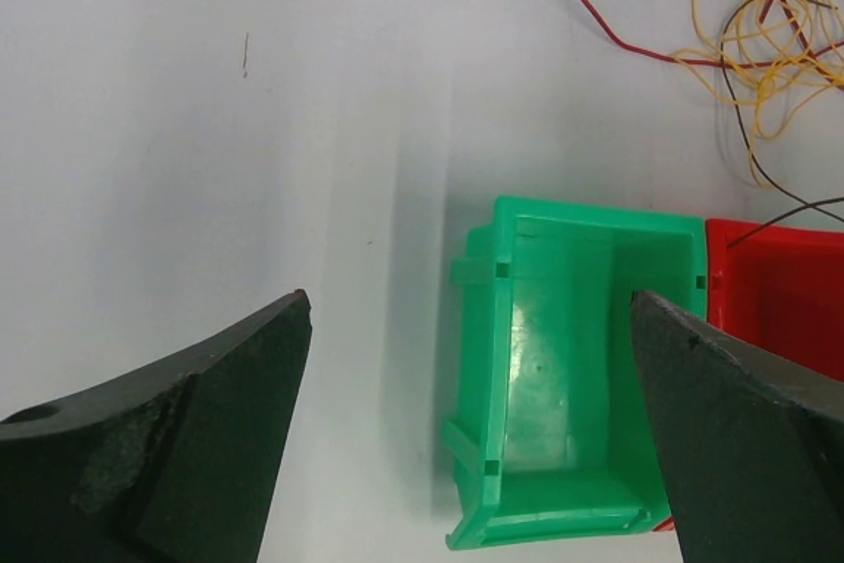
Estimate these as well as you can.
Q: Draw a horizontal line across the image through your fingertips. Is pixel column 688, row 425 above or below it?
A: In the image, pixel column 688, row 425 is below the fingertips.
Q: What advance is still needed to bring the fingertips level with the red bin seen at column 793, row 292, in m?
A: 0.126 m in the pointing direction.
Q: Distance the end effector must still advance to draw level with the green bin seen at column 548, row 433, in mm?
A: 45 mm ahead.
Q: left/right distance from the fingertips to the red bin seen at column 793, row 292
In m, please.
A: Around 0.214 m right.
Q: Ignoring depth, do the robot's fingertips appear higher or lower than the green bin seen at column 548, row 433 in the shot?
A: The robot's fingertips are higher in the shot.
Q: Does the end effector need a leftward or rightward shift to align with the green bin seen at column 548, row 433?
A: Hmm, right.
